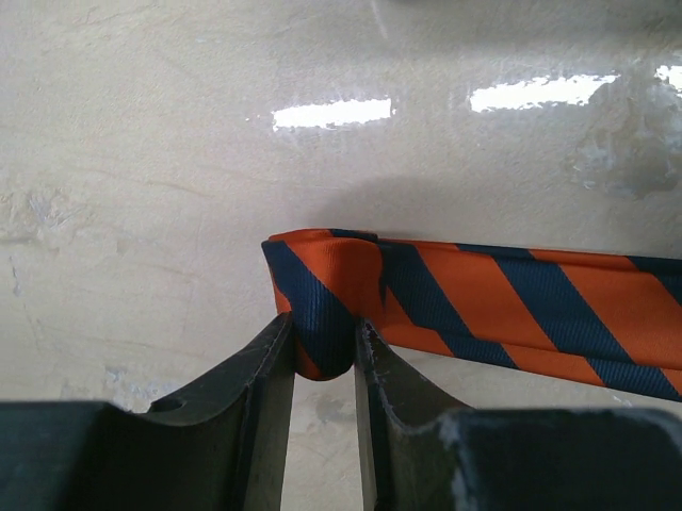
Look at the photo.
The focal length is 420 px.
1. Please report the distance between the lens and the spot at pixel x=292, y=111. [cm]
about 18 cm
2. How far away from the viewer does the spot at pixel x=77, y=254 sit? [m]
about 0.23 m
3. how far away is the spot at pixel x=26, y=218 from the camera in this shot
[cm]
about 24 cm
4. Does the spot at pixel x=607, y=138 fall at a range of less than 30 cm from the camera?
yes
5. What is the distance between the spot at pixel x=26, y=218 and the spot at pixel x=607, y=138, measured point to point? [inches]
about 12 in
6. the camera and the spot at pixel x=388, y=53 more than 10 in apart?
no
